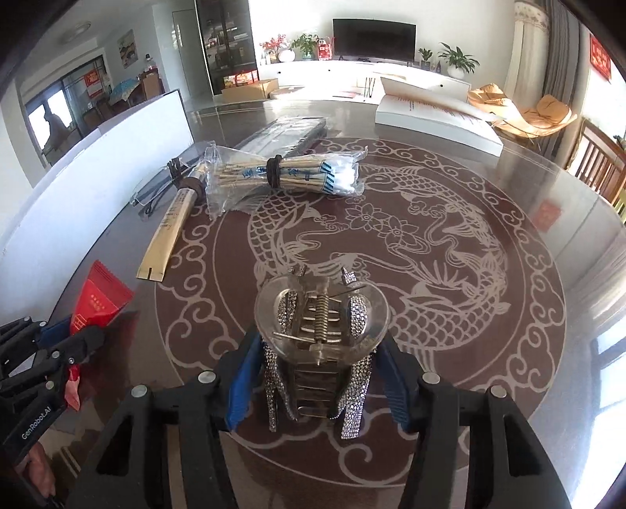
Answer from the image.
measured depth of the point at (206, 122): 0.382 m.
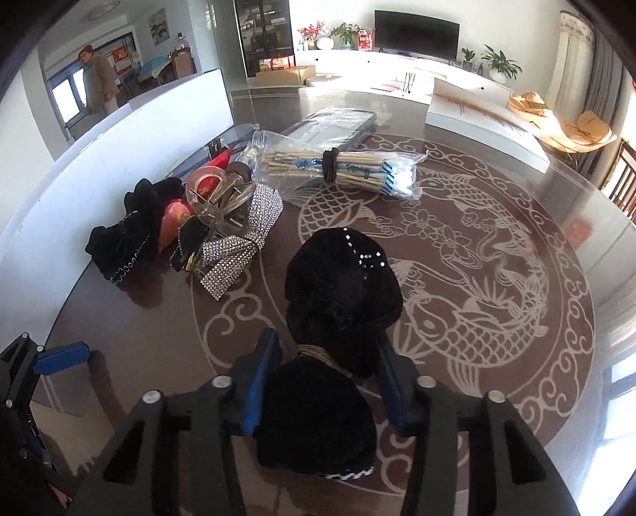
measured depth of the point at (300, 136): 0.236 m.
